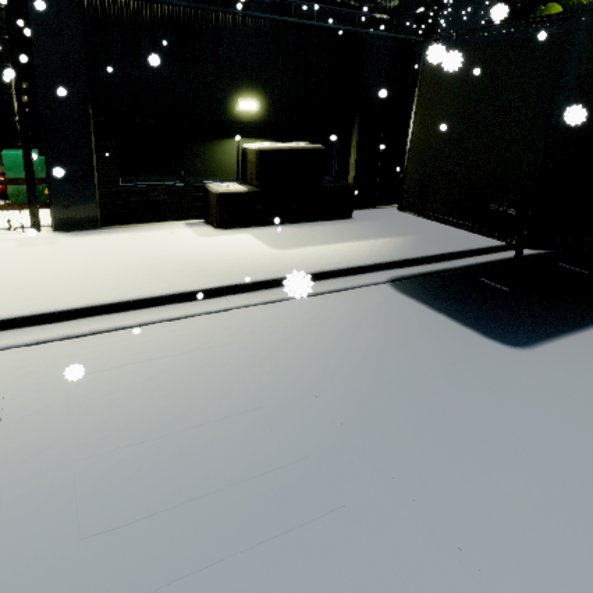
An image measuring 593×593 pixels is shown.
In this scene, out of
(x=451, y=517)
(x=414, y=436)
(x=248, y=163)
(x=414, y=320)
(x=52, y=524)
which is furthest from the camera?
(x=248, y=163)

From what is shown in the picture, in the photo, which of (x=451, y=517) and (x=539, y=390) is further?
(x=539, y=390)

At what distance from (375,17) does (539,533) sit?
73.9 feet

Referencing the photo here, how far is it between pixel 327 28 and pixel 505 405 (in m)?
10.2

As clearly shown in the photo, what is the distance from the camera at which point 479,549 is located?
11.5 ft

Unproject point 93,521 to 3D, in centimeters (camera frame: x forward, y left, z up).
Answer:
(352, 151, -164)

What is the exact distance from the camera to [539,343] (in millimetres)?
6540

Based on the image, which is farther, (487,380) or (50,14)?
(50,14)

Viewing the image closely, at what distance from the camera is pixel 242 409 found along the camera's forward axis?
4798 millimetres

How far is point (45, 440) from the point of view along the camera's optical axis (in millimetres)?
4249

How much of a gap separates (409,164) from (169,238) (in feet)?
17.3

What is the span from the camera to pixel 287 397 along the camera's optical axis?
5034 mm

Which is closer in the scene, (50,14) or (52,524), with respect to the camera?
(52,524)

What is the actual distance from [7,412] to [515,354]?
606 cm

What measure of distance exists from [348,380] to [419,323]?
2057 millimetres

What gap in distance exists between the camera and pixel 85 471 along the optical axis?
13.0ft

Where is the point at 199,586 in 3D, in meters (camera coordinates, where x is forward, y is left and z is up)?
(3.14, 0.63, -1.85)

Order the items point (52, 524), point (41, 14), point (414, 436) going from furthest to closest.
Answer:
1. point (41, 14)
2. point (414, 436)
3. point (52, 524)

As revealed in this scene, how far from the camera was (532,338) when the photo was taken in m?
6.64

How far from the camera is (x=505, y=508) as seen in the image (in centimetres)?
385

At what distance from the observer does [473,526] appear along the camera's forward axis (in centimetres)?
368

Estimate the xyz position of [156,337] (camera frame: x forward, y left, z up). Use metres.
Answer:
(6.10, 1.90, -0.52)

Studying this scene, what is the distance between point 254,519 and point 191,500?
0.53 metres
